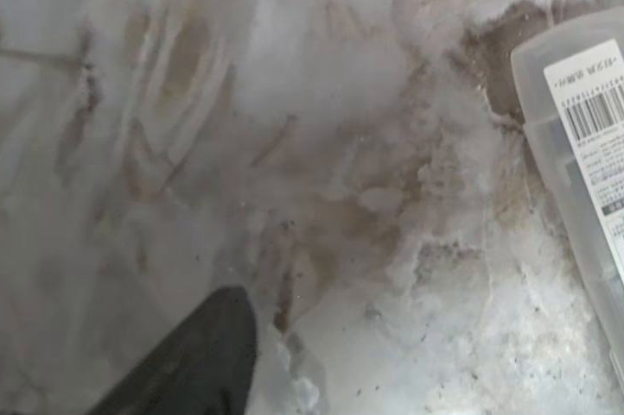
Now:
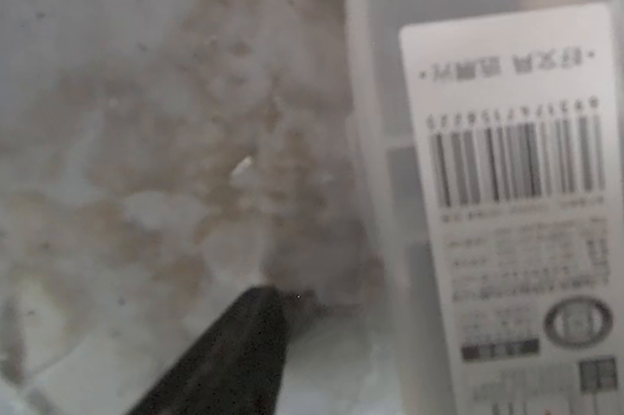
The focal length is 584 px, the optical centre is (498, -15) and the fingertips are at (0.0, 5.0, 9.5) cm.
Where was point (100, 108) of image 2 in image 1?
[355, 142]
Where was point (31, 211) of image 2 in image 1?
[310, 206]
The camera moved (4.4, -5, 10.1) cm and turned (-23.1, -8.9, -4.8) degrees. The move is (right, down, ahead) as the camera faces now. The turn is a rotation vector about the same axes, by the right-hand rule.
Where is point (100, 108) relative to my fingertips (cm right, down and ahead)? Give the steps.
Same point in image 1: (355, 142)
Lens distortion: small
With the camera's turn undone = (355, 142) rotated by (23.1, 8.9, 4.8) degrees = (449, -107)
Shift in x = 449 - 100 = 349 px
Pixels from centre = 449 - 498 = -49 px
Depth = (focal length · move right - pixels from centre · move ahead) / shift = (584 · 4.4 - (-49) · 10.1) / 349 = (2569.6 - (-494.9)) / 349 = 3064.5 / 349 = 8.8 cm
Right of the camera = (x - centre x) · depth / focal length = (100 - 498) · 8.8 / 584 = -6.0 cm
Down from the camera = (y - centre y) · depth / focal length = (108 - (-15)) · 8.8 / 584 = 1.9 cm
From the fingertips = (right, down, depth) - fingertips = (-6.0, 1.9, 8.8) - (0.0, 5.0, 9.5) = (-6.0, -3.1, -0.7) cm
Between the fingers? no
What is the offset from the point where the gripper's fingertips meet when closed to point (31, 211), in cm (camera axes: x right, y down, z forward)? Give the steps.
Same point in image 1: (310, 206)
Lens distortion: small
With the camera's turn undone = (310, 206) rotated by (23.1, 8.9, 4.8) degrees = (408, -54)
Shift in x = 408 - 31 = 377 px
Pixels from centre = 408 - 498 = -90 px
Depth = (focal length · move right - pixels from centre · move ahead) / shift = (584 · 4.4 - (-90) · 10.1) / 377 = (2569.6 - (-909)) / 377 = 3478.6 / 377 = 9.2 cm
Right of the camera ≈ -7.4 cm
Down from the camera ≈ 3.3 cm
From the fingertips = (right, down, depth) - fingertips = (-7.4, 3.3, 9.2) - (0.0, 5.0, 9.5) = (-7.4, -1.7, -0.3) cm
Between the fingers? no
